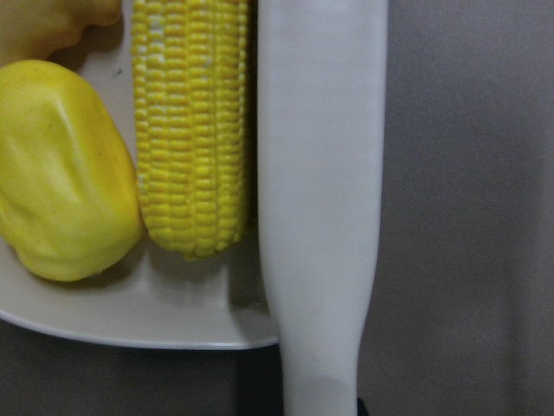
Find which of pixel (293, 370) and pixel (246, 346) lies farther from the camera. Pixel (246, 346).
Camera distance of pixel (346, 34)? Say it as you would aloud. One hundred eleven millimetres.
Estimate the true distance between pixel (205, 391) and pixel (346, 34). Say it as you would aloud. One hundred eighty-five millimetres.
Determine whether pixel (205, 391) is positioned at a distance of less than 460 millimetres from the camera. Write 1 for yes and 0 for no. 1
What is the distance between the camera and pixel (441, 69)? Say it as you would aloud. One hundred eighty-eight millimetres.
